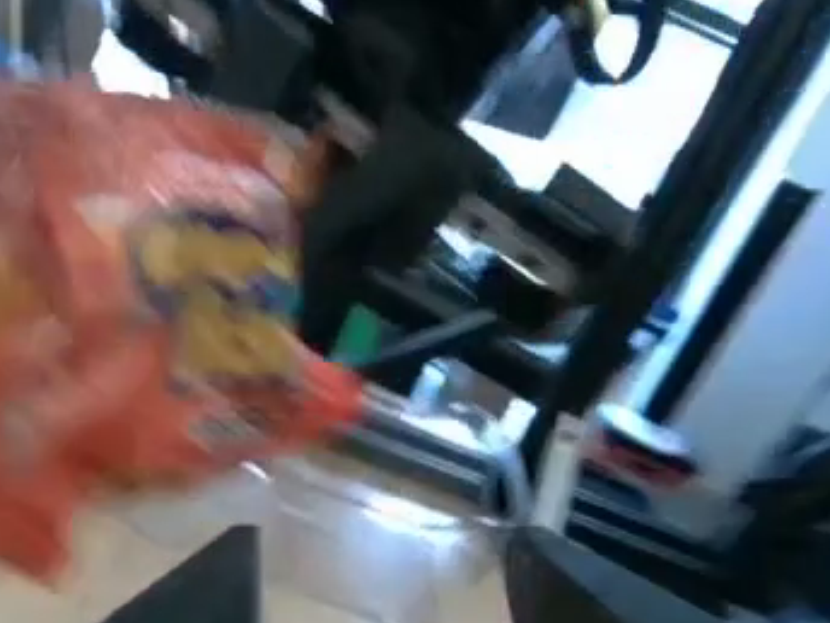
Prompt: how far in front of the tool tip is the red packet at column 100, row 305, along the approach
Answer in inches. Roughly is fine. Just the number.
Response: 3

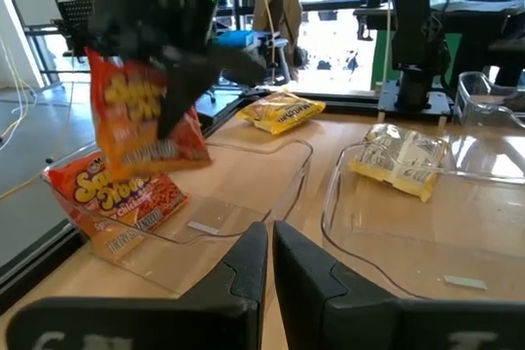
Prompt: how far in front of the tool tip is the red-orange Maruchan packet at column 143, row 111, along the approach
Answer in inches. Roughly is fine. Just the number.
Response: 8

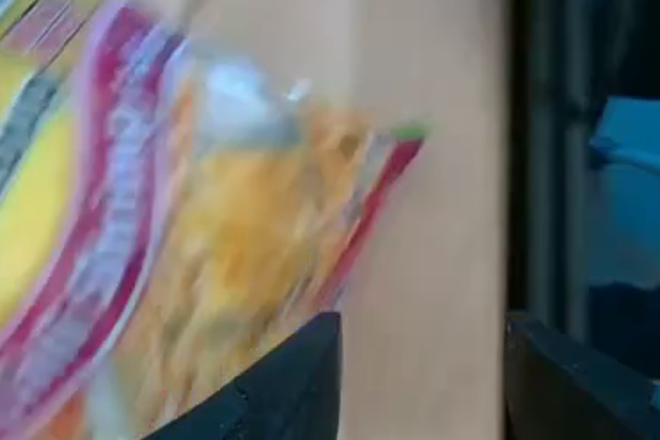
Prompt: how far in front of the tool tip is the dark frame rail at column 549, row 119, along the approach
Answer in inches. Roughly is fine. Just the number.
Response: 3

